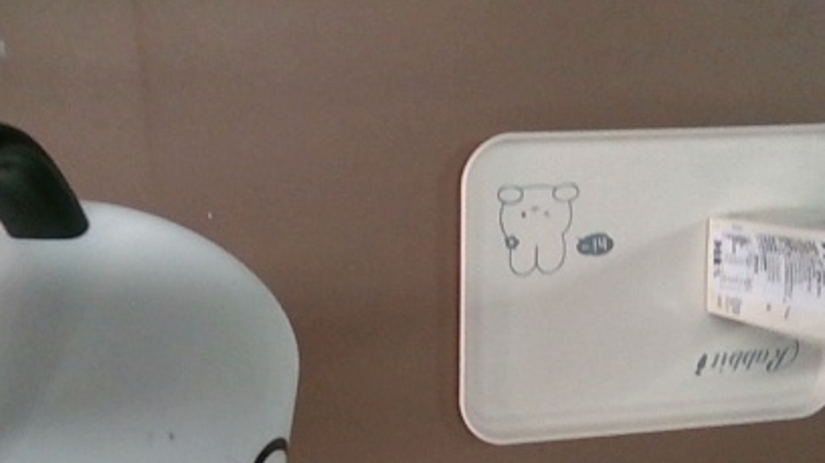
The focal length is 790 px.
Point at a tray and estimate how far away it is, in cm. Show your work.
Pixel: (587, 328)
Edges: (657, 129), (666, 428)
Span in pixels = sqrt((666 - 657)^2 + (428 - 129)^2) = 299 px
True span ≈ 22.0 cm
Distance = focal length * true span / span in pixels = 790 * 22.0 / 299 = 58.1 cm
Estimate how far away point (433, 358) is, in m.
0.56
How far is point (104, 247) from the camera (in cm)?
14.6
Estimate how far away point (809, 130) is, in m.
0.56
